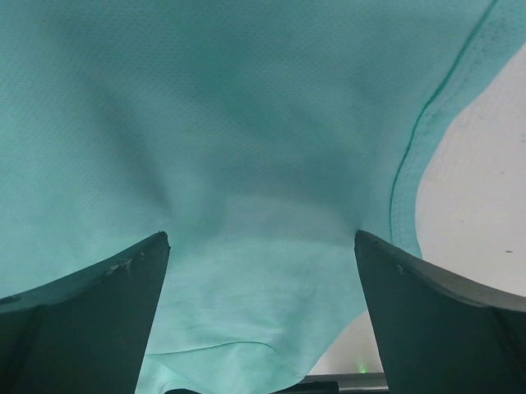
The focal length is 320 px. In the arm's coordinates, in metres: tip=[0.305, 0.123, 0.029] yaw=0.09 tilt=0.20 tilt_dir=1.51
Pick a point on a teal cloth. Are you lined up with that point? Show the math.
Teal cloth: at (256, 130)
Going straight down, the gripper lands at: (260, 221)
Error right in the image: about -0.001 m
Error up in the image: about 0.049 m
Image right, in the arm's axes = (cos(yaw), sin(yaw)) = (cos(0.09), sin(0.09)) = (0.996, 0.090)
Image up, in the arm's axes = (-sin(yaw), cos(yaw)) = (-0.090, 0.996)
Move = error right * image right + error up * image up = -0.001 * (0.996, 0.090) + 0.049 * (-0.090, 0.996) = (-0.005, 0.049) m
New position = tip + move = (0.305, 0.123) + (-0.005, 0.049) = (0.300, 0.172) m
Distance to move = sqrt((-0.005)^2 + 0.049^2) = 0.049 m
Lined up (within 0.02 m)? 0.049 >= 0.02, so no
